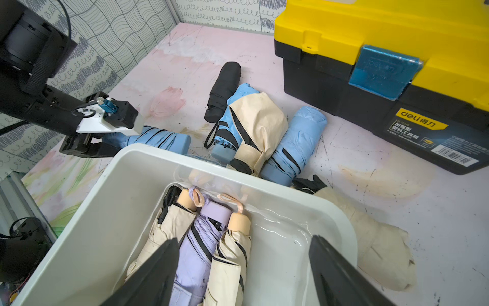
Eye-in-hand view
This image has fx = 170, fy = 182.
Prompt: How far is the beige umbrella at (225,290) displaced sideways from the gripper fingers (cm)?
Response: left by 2.2 cm

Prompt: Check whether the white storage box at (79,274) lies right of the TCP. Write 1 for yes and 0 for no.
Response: 0

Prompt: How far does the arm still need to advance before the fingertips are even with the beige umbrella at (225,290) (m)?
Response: 0.051 m

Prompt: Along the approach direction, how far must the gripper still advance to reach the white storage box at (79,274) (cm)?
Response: 6.3 cm

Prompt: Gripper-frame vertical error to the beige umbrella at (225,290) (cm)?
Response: down by 14.5 cm

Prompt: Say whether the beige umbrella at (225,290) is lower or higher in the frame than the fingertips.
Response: lower

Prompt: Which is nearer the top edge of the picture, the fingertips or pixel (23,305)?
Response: the fingertips

